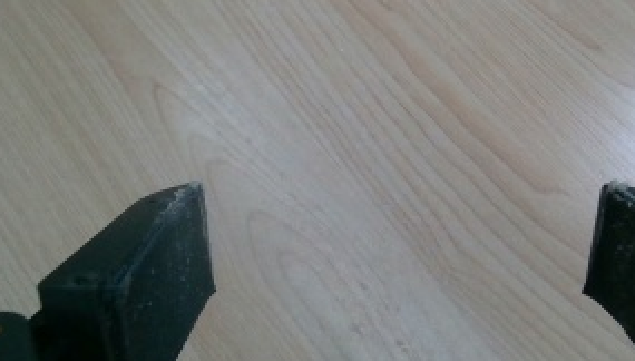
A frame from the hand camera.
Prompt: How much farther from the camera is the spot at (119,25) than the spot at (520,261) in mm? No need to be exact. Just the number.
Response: 42

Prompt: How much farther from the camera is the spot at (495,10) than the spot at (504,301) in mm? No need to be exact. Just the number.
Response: 82

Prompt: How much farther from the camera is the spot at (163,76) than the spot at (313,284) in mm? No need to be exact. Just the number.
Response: 41

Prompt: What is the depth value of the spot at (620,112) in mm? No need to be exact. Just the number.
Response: 250

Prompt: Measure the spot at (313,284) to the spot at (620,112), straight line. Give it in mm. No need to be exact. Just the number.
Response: 194

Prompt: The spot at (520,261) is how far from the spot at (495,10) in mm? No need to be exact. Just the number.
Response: 155

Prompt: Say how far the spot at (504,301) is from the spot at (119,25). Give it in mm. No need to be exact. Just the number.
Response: 218

